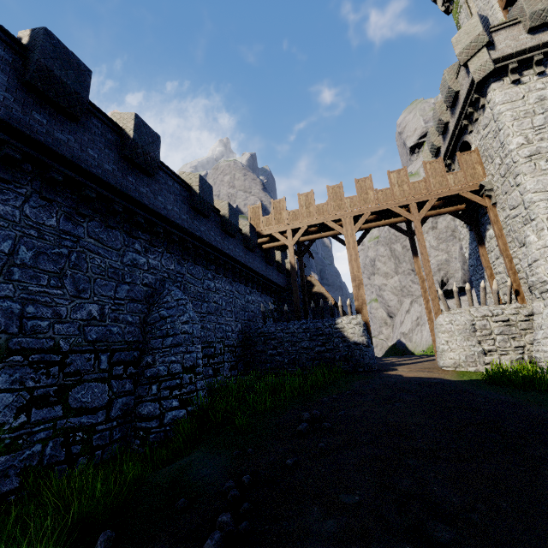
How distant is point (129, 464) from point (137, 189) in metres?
8.71

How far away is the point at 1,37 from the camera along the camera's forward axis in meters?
6.67

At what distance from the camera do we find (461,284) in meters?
38.7

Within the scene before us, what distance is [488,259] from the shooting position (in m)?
17.2

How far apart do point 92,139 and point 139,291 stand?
5.21m

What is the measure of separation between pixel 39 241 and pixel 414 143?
73.1m

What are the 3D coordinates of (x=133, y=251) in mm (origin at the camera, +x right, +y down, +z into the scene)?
(-5273, -849, 10258)

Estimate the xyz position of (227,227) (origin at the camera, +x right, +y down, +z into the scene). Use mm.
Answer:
(-2754, -2754, 16172)

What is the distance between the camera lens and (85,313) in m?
8.16

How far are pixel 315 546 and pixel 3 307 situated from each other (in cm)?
790

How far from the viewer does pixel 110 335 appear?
8.85 m

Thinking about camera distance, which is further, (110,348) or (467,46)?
(467,46)

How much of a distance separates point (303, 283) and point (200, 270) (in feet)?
29.6

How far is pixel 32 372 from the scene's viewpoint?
6.71m

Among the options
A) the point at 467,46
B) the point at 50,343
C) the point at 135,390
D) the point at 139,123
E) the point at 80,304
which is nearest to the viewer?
the point at 50,343

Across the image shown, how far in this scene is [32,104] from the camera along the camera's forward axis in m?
7.20

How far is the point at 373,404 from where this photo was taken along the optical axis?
892 cm

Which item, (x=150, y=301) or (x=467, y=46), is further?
(x=467, y=46)

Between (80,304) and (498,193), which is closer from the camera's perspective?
(80,304)

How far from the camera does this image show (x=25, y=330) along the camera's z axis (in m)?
6.69

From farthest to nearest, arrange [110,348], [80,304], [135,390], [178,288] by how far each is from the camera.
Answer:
[178,288]
[135,390]
[110,348]
[80,304]

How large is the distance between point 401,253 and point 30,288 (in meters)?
51.8

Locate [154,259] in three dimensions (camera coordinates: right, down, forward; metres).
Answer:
(-4.90, -0.58, 11.25)
